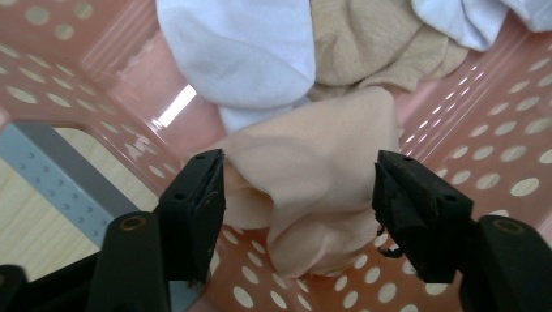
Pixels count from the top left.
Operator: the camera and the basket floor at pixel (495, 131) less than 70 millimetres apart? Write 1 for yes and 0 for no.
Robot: 0
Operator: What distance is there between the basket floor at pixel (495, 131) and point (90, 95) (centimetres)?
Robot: About 20.0 centimetres
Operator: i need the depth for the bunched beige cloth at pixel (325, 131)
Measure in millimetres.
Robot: About 124 millimetres
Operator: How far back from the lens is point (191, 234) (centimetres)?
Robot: About 6.6 centimetres
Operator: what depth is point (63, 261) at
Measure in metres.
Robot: About 0.169 metres
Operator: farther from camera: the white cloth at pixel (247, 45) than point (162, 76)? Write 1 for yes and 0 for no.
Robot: 0
